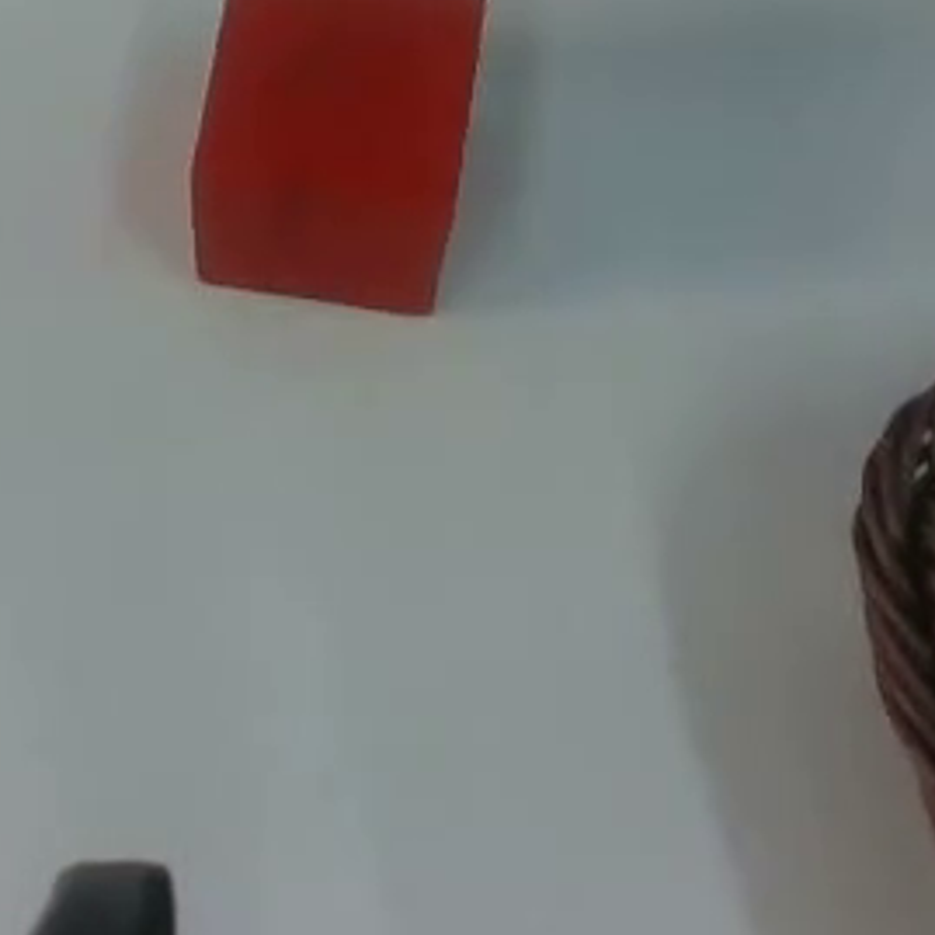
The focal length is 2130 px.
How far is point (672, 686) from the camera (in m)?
0.398
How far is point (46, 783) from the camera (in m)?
0.393
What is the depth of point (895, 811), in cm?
39.0
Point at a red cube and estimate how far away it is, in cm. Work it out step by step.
Location: (331, 126)
Edge pixels: (204, 111), (465, 151)
Size in the image = √((465 − 204)² + (151 − 111)²) = 264 px
Real size ≈ 4.8 cm
Depth = focal length × real size ÷ size in the image = 2130 × 4.8 ÷ 264 = 38.7 cm
